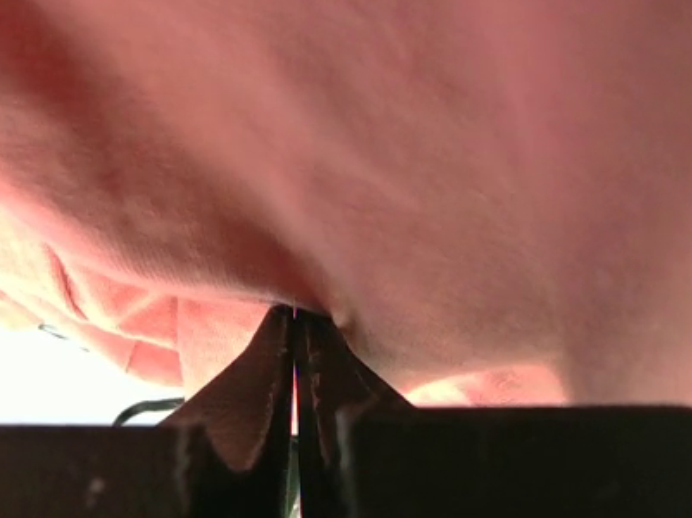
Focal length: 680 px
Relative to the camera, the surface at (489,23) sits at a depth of 8.6 cm.
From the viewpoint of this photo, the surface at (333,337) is 11.5 cm away.
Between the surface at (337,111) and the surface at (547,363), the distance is 6.7 cm.
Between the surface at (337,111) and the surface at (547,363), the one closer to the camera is the surface at (337,111).
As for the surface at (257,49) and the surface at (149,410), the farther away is the surface at (149,410).
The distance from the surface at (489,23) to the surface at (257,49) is 3.3 cm.
